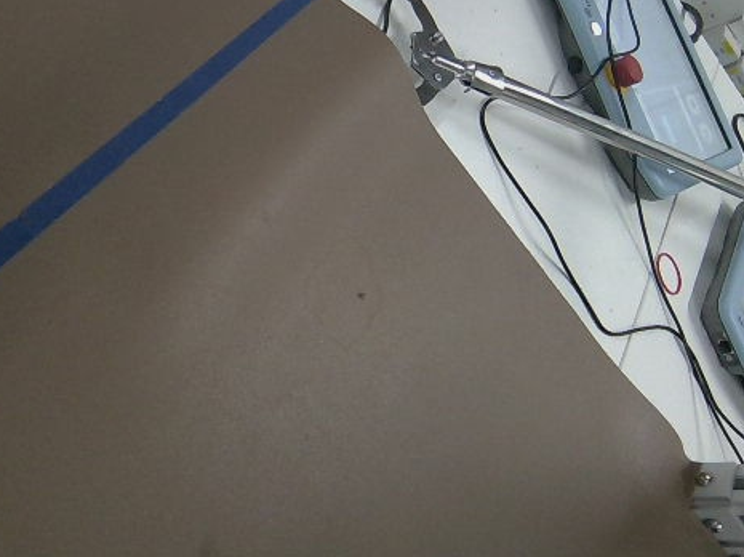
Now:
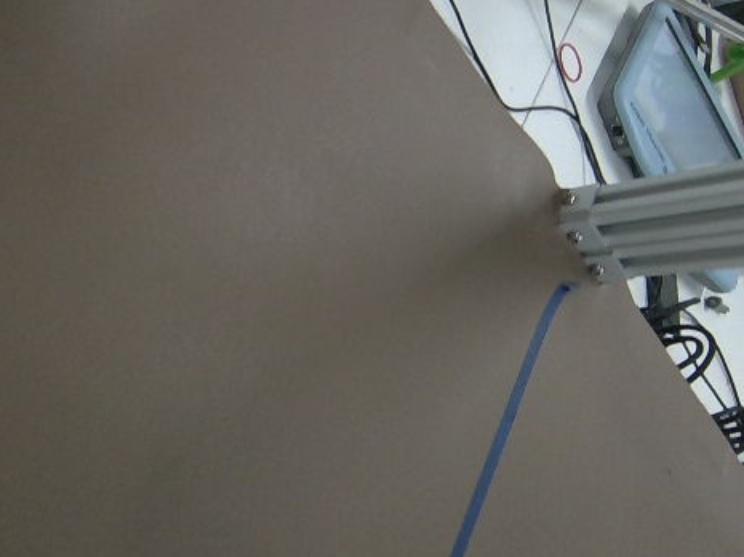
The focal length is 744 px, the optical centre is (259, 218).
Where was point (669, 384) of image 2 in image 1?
out of view
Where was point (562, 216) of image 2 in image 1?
[697, 500]
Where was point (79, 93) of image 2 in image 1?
[190, 444]
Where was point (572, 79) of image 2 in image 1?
[671, 291]
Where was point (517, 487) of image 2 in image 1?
out of view
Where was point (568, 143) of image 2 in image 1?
[673, 363]
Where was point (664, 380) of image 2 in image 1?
out of view
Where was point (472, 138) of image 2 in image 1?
[595, 417]
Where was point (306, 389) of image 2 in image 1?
out of view
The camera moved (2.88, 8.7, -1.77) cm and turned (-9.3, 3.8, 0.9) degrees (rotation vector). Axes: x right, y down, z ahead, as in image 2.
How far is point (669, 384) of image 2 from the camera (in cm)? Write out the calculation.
Same point in image 1: out of view, so can't triangulate
Depth ~ 56.4 cm
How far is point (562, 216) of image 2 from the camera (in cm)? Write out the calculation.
Same point in image 1: (697, 500)
Lens distortion: small
Without the rotation = (697, 500) rotated by (9.3, -3.8, -0.9) degrees = (619, 356)
Shift in y = 356 - 216 = 140 px
Pixels from centre = 356 - 218 = 138 px
Depth = (focal length * move down - pixels from centre * move ahead) / shift = (744 * 8.7 - 138 * (-1.77)) / 140 = (6472.8 - (-244.26)) / 140 = 6717.06 / 140 = 48.0 cm
